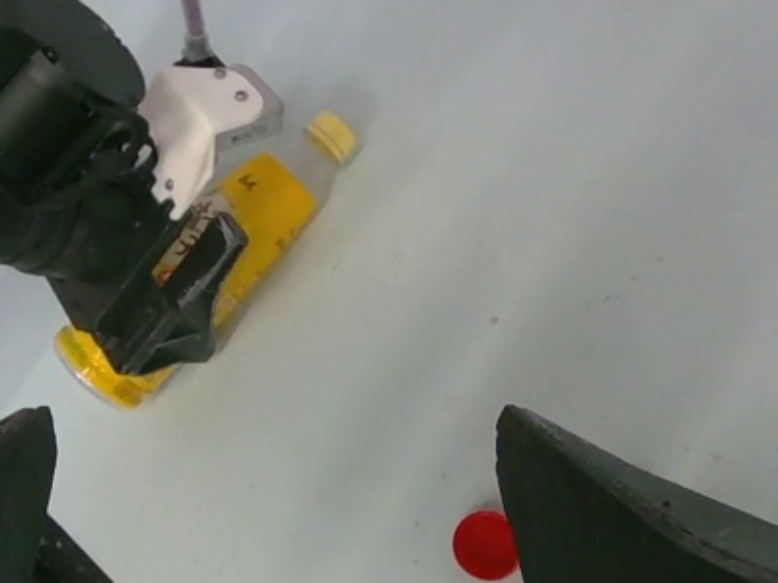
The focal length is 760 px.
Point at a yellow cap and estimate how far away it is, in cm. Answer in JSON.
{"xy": [329, 129], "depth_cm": 47.6}
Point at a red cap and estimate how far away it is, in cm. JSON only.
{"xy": [485, 547], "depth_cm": 36.0}
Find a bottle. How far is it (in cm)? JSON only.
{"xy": [273, 195], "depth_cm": 46.1}
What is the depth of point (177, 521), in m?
0.453
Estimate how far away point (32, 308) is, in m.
0.578
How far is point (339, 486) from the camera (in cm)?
41.4
